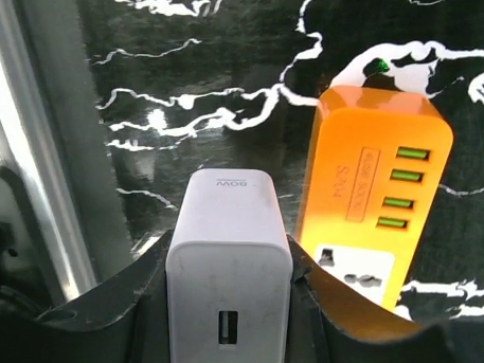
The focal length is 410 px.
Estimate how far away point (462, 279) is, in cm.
21.5
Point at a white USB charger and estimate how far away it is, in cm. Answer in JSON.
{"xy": [229, 257], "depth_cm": 10.1}
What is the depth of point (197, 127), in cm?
19.5
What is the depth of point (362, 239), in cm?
17.5
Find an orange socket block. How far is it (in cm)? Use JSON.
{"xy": [379, 149], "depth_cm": 15.6}
